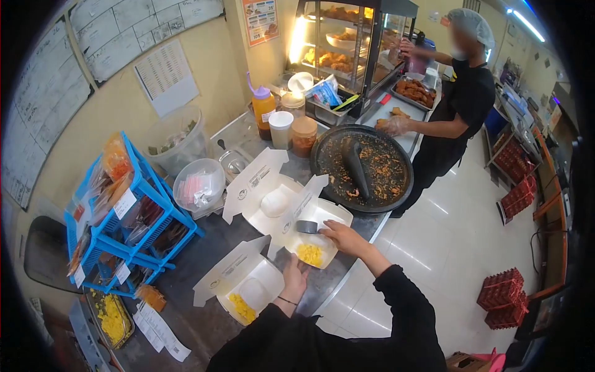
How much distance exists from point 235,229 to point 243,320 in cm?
29.5

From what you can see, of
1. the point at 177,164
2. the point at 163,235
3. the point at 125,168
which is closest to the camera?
the point at 125,168

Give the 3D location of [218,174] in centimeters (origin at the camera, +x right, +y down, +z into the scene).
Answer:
(-22.1, -2.9, 53.5)

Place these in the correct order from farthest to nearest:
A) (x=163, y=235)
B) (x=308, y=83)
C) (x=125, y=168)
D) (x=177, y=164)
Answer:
(x=308, y=83) → (x=177, y=164) → (x=163, y=235) → (x=125, y=168)

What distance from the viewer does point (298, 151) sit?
2.321 feet

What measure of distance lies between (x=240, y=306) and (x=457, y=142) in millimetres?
1123

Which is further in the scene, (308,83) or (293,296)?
(308,83)

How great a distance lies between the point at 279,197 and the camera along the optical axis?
0.620 meters

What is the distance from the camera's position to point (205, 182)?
1.742 ft

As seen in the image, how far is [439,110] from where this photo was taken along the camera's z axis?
2.134ft

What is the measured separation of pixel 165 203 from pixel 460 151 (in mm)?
1221

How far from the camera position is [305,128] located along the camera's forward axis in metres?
0.648

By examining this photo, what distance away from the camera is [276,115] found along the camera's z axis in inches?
26.12

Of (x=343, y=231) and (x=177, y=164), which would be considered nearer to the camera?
(x=343, y=231)

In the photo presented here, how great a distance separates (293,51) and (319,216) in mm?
852

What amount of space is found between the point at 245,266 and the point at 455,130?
0.915 metres

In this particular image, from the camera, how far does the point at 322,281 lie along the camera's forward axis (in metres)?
0.501

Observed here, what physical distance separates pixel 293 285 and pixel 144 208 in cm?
44.2

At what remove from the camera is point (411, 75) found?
1.063 meters

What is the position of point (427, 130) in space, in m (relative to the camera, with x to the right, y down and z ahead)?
(0.552, -0.225, 0.626)

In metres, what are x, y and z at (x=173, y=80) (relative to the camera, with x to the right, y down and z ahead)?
(-0.472, -0.408, 0.561)

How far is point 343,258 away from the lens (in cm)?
53.7

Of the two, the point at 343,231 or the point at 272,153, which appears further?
the point at 272,153
